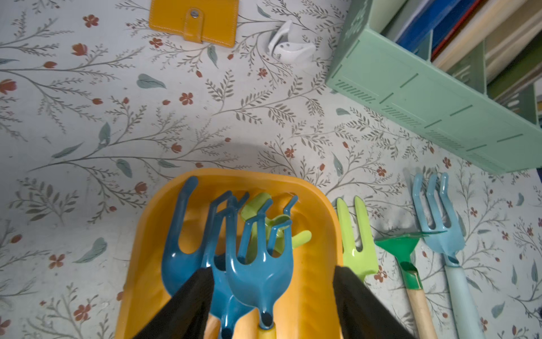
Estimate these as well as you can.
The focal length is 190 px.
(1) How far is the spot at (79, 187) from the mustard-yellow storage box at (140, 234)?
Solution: 10.7 centimeters
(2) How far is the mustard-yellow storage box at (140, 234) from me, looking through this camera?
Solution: 14.6 centimeters
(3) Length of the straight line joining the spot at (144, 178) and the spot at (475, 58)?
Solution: 42.7 centimeters
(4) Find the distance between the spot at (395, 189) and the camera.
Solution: 27.4 centimeters
